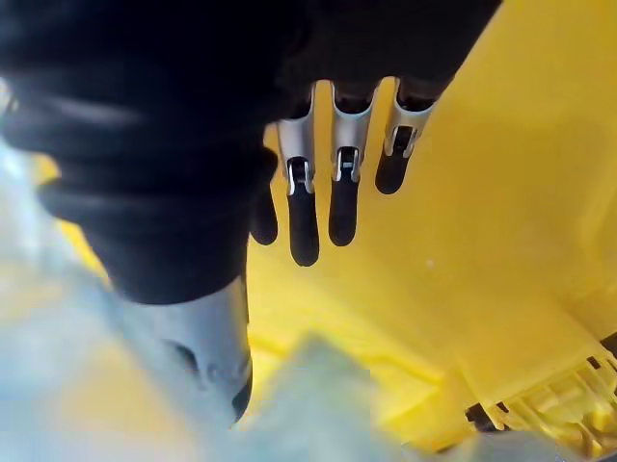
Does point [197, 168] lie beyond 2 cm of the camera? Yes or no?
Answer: yes
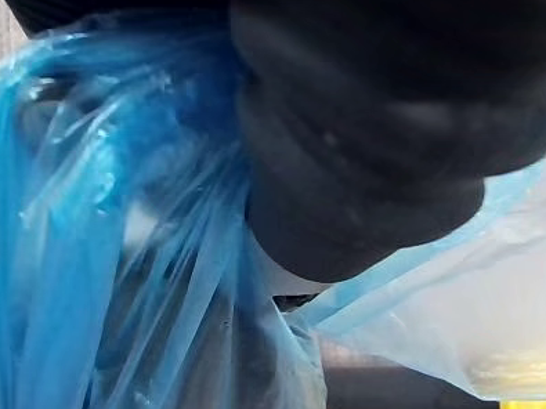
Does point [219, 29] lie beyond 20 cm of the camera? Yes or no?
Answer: no
